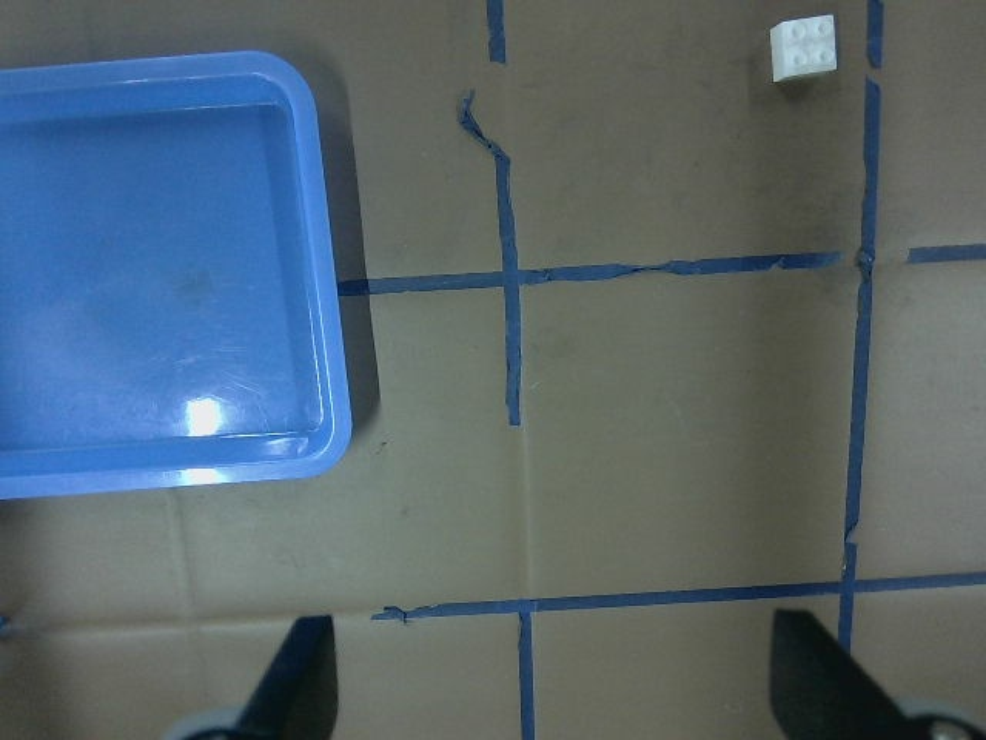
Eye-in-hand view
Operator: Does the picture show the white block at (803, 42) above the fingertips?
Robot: Yes.
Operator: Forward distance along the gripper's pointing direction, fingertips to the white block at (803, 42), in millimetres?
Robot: Looks like 291mm.
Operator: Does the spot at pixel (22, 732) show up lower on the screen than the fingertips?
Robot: Yes.
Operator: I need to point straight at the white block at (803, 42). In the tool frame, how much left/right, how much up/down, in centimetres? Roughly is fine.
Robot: Move the gripper 17cm to the right and 22cm up.
